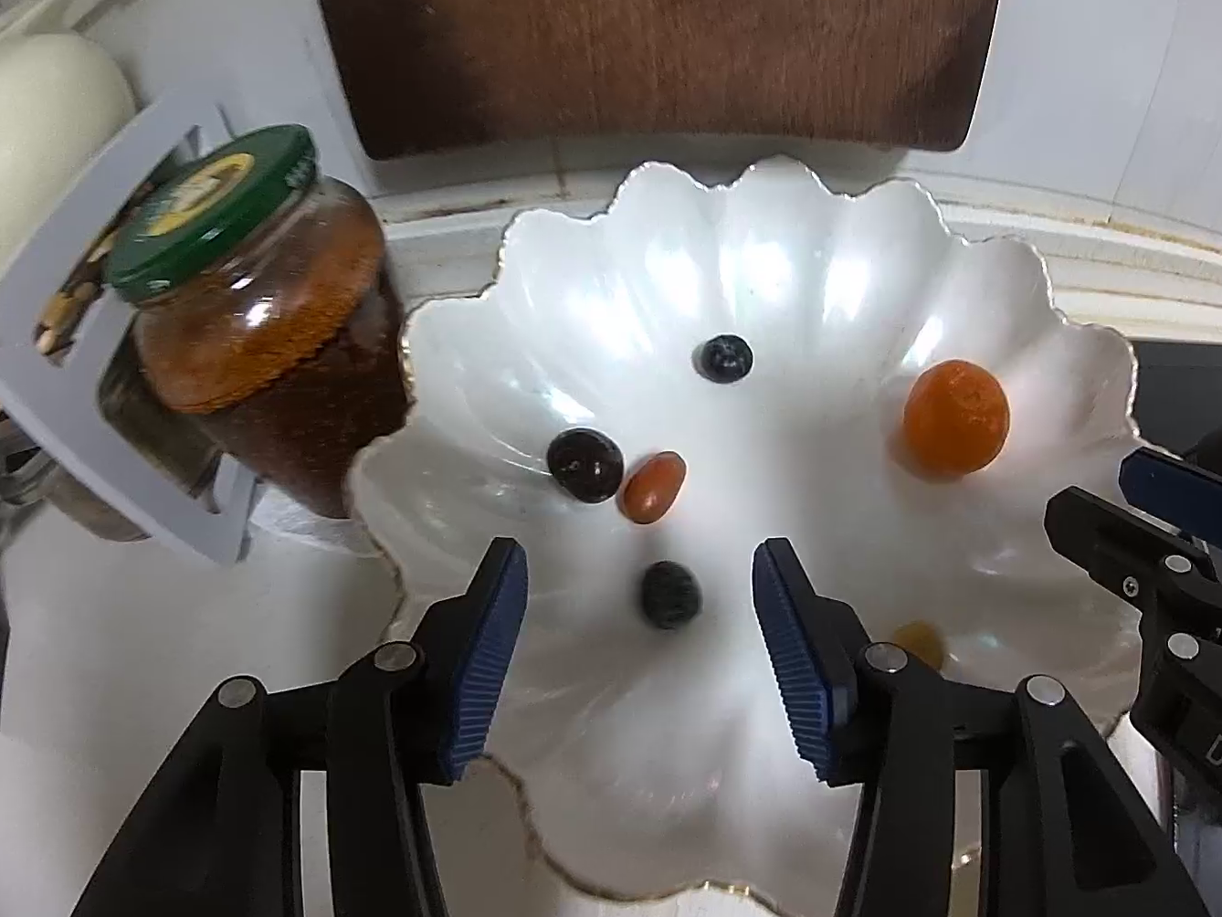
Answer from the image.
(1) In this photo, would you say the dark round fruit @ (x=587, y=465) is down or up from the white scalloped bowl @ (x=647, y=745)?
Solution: Up.
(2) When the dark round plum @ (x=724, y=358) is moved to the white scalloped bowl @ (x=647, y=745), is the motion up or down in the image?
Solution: Down.
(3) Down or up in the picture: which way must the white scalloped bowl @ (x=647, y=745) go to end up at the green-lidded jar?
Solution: Up.
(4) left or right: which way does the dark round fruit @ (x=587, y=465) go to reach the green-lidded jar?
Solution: Left.
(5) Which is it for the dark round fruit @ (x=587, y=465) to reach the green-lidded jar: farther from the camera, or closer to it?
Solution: Closer.
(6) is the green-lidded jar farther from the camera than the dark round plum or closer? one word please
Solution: Closer.
